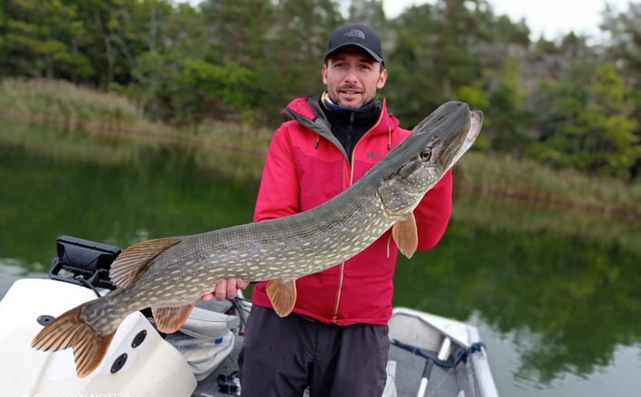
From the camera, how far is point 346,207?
2008 mm

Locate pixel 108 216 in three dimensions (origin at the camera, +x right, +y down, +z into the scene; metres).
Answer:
(-3.48, 0.30, 8.38)

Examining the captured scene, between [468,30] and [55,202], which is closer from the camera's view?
[55,202]

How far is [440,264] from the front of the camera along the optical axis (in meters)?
8.72

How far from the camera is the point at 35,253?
6.14 metres

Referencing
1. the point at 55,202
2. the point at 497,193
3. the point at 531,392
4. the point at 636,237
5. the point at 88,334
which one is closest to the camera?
the point at 88,334

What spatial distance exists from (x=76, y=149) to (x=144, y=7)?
1764 centimetres

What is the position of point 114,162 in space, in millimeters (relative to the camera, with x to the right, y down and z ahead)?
(-5662, -993, 14062)

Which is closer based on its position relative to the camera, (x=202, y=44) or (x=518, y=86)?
(x=518, y=86)

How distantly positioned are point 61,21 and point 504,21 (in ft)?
97.0

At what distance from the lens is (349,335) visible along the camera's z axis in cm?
203

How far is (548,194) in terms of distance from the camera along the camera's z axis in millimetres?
18844

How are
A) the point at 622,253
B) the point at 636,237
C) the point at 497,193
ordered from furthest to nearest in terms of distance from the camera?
the point at 497,193 → the point at 636,237 → the point at 622,253

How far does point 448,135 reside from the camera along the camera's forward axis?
2012 millimetres

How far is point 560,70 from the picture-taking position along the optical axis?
35062 mm

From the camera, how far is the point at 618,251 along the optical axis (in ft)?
39.2

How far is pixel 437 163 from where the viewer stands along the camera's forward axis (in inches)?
79.4

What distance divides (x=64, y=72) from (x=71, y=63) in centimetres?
188

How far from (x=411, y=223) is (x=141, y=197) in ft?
30.1

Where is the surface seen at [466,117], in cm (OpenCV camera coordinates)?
(58, -32, 203)

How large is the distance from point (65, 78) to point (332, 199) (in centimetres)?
3368

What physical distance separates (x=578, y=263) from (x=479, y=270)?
2.85m

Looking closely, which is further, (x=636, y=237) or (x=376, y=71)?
(x=636, y=237)
